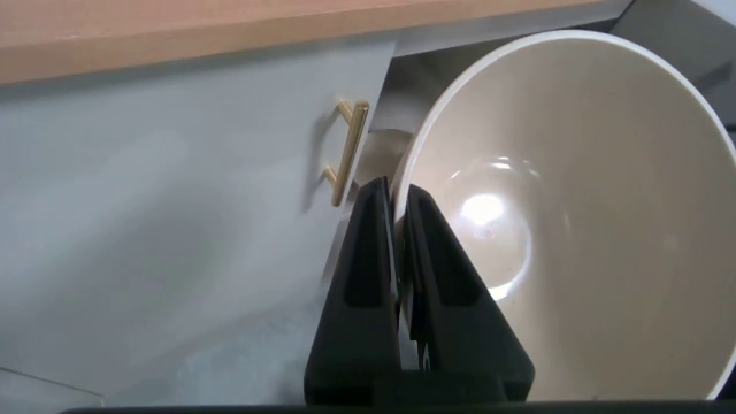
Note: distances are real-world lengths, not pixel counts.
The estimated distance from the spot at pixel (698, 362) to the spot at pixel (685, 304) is 2.2cm.
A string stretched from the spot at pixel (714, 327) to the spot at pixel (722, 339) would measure 0.5cm.
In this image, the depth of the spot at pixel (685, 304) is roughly 14.0cm.
